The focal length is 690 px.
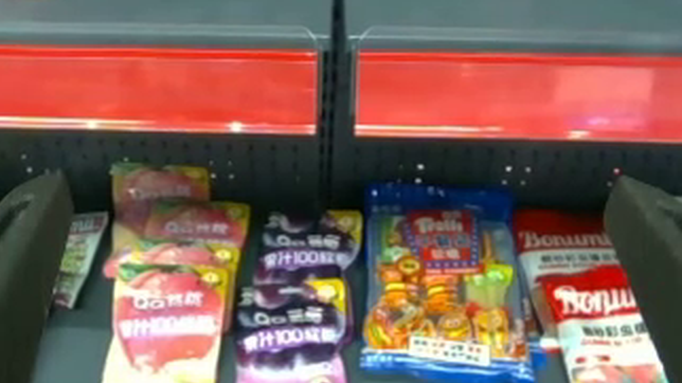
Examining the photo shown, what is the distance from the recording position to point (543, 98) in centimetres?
34.3

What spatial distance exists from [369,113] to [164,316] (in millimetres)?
401

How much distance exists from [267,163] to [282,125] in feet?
1.479

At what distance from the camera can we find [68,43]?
335 mm

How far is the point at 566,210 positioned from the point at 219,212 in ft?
1.312

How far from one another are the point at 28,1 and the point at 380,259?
44.3 centimetres

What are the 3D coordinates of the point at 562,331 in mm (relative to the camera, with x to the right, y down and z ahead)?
(211, 136, 675)

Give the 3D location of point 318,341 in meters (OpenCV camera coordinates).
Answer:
(-0.023, 0.147, 0.663)

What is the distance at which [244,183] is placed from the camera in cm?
80.8

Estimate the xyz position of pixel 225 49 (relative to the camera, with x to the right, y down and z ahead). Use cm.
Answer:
(-5.6, -6.8, 33.5)

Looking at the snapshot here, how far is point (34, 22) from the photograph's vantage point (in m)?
0.340

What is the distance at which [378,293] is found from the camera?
68.6 centimetres

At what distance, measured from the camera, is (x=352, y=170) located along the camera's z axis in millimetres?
788

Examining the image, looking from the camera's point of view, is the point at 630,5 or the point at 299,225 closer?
the point at 630,5

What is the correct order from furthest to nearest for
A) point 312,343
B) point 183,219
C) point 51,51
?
point 183,219, point 312,343, point 51,51

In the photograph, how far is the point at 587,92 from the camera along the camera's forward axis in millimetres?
343

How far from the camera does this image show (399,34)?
0.338 metres

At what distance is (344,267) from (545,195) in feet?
0.858

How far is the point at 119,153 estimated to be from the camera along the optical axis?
791 millimetres

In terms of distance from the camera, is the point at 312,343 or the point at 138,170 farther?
the point at 138,170

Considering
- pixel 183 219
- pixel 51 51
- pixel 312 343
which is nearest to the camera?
pixel 51 51

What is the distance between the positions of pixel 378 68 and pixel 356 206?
0.481m

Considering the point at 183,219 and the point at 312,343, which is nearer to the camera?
the point at 312,343
